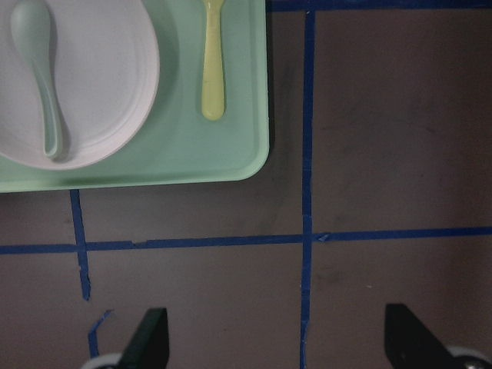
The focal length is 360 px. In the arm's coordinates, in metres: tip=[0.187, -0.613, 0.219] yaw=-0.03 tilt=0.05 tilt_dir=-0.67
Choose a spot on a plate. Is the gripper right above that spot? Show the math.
Plate: pixel (104, 50)
Going straight down, the gripper lands at: (252, 212)
Error right in the image ≈ -0.136 m
Error up in the image ≈ 0.164 m
Image right, in the arm's axes = (cos(yaw), sin(yaw)) = (cos(-0.03), sin(-0.03)) = (1.000, -0.030)
Image up, in the arm's axes = (-sin(yaw), cos(yaw)) = (0.030, 1.000)
Move = error right · image right + error up · image up = -0.136 · (1.000, -0.030) + 0.164 · (0.030, 1.000) = (-0.131, 0.168) m
Goal = tip + move = (0.187, -0.613) + (-0.131, 0.168) = (0.056, -0.445) m
Distance to move = √((-0.131)² + 0.168²) = 0.213 m
Lined up (within 0.02 m)? 0.213 ≥ 0.02, so no
